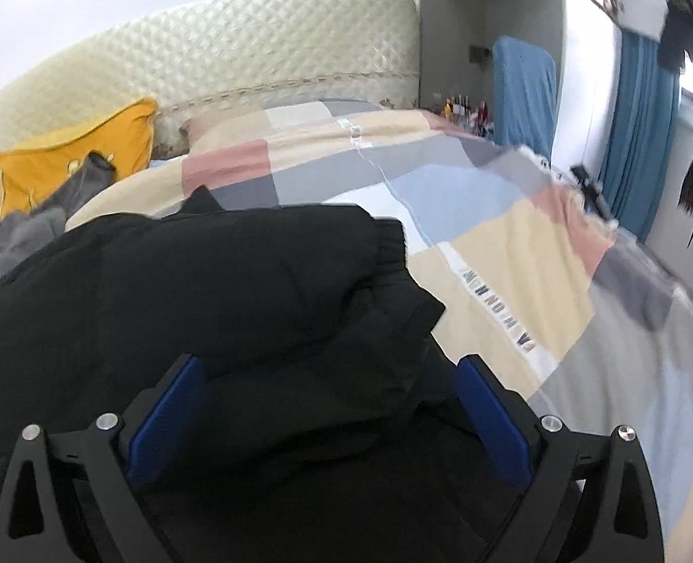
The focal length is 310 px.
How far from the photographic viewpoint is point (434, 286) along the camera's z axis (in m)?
0.356

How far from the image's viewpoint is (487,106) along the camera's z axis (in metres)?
1.092

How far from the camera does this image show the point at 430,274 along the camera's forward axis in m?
0.372

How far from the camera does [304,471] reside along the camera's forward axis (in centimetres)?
15.7

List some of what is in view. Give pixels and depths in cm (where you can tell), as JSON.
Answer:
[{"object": "black jacket", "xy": [189, 309]}, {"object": "yellow pillow", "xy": [78, 156], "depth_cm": 58.3}]

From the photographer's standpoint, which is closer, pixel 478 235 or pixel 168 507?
pixel 168 507

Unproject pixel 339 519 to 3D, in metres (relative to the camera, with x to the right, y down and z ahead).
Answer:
(-0.001, 0.131, 0.135)

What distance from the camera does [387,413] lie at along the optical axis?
0.508 ft

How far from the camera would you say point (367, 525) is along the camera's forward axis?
5.28 inches

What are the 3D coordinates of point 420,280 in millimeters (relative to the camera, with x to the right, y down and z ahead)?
(87, -1, 363)

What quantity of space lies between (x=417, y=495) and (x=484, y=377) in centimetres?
11.6

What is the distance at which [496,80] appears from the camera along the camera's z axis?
2.318ft

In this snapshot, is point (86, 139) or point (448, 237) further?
point (86, 139)

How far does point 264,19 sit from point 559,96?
1.056 m

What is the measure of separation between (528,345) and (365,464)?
211 mm

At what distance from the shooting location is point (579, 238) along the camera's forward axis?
405mm

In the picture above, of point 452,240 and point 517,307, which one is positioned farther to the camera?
point 452,240

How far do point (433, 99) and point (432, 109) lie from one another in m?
0.045
